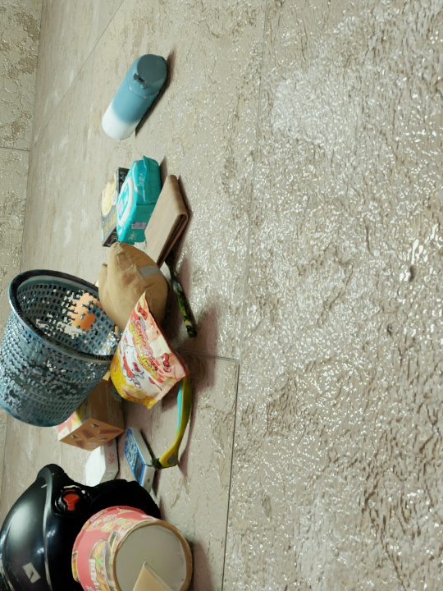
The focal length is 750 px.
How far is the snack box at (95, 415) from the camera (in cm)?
132.8
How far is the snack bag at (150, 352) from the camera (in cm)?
103.3
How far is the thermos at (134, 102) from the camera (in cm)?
130.8
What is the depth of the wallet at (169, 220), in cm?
111.9
